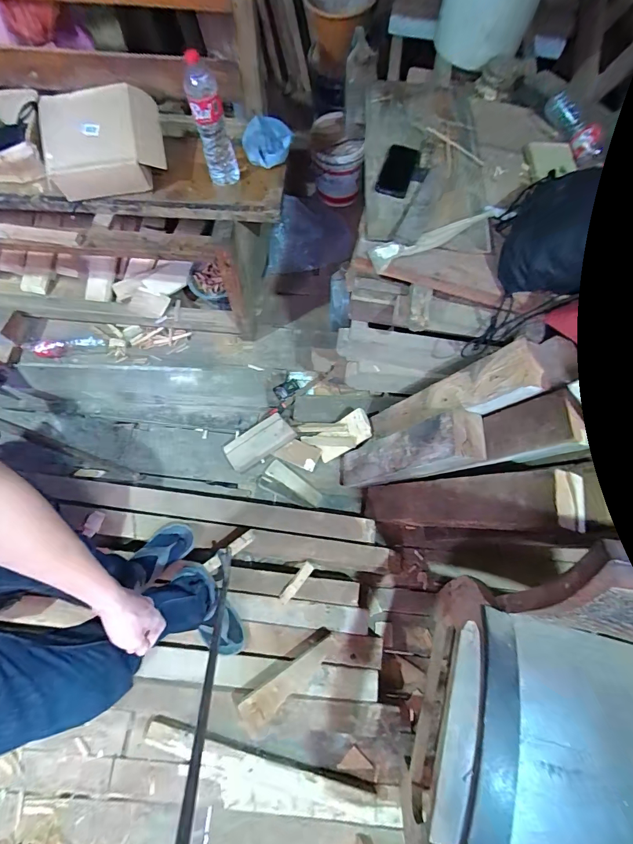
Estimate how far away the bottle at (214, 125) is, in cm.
105.4
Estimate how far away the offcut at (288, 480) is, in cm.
133.2
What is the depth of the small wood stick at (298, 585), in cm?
110.5
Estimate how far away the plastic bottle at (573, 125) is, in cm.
93.2
